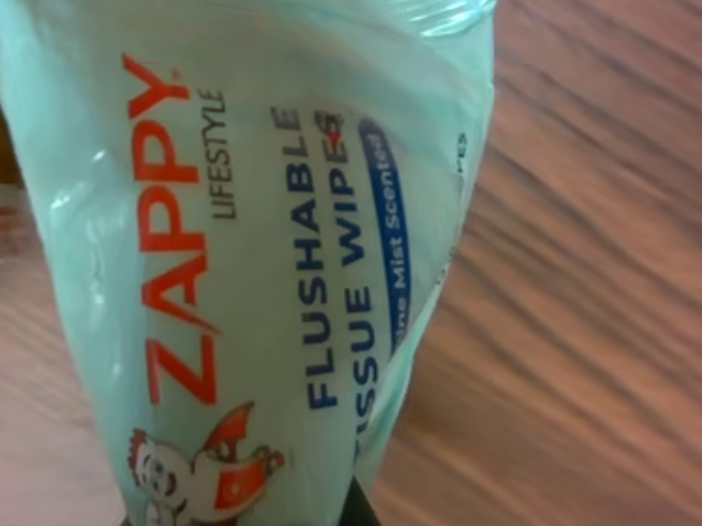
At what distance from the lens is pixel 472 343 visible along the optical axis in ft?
0.462

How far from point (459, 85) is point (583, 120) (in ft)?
0.091

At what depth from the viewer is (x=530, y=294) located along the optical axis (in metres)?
0.140

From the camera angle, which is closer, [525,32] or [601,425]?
[525,32]

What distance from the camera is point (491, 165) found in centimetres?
13.3

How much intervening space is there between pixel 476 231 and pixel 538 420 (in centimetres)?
4.7

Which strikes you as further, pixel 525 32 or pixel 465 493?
pixel 465 493

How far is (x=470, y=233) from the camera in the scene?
135mm

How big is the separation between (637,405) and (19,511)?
0.150 metres

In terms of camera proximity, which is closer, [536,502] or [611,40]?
[611,40]

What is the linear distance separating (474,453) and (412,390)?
22mm

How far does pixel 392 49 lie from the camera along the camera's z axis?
0.119 metres

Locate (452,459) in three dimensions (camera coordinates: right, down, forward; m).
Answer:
(0.023, 0.046, 0.147)

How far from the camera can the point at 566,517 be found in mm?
154

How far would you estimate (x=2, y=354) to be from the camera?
130 mm

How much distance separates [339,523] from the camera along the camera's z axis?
7.0 cm

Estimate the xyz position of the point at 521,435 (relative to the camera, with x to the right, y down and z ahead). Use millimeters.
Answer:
(38, 40, 147)

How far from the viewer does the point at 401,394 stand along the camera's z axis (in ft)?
0.462

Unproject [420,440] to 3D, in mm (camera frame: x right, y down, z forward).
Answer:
(16, 42, 145)

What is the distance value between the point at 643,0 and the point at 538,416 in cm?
8.9
